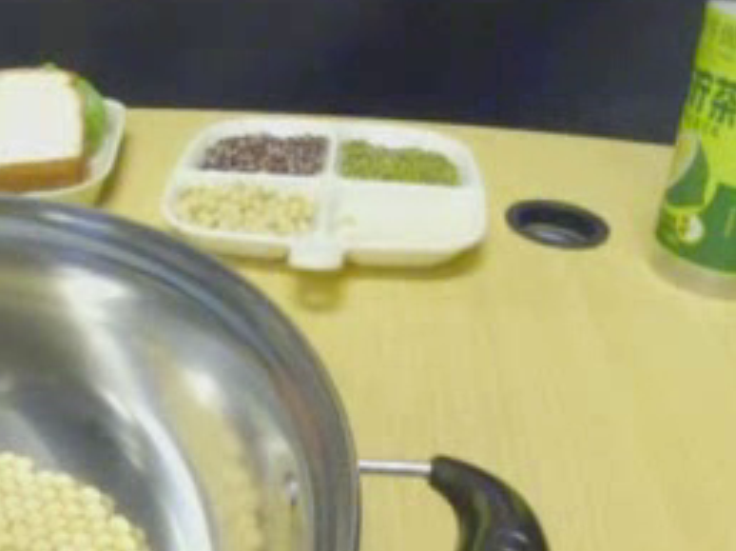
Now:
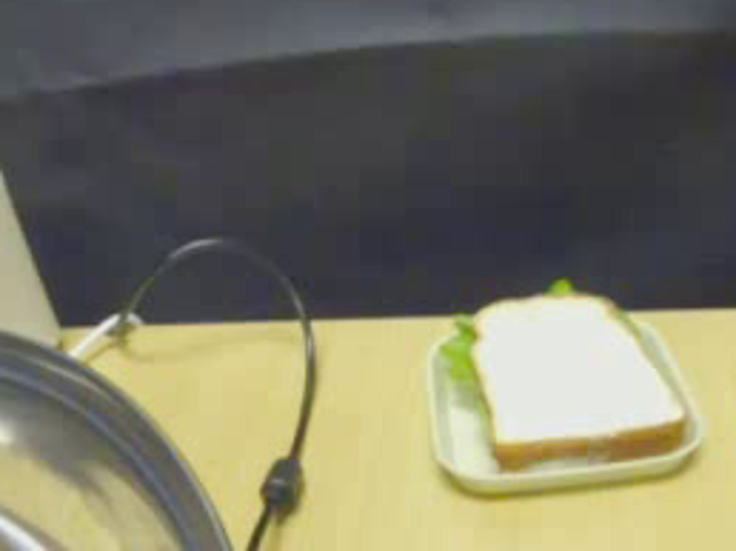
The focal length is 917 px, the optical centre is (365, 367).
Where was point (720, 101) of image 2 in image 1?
out of view
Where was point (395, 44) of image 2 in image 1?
out of view
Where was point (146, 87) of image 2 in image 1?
out of view
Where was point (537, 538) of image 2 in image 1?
out of view
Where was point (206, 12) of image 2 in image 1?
out of view
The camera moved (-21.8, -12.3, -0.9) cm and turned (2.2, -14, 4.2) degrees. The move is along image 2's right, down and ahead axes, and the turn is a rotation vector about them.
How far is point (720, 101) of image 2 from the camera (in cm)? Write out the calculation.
Match in image 1: out of view, so can't triangulate
Estimated depth ≈ 66.8 cm
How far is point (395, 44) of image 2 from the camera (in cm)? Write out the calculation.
Match in image 1: out of view, so can't triangulate
Estimated depth ≈ 67.9 cm
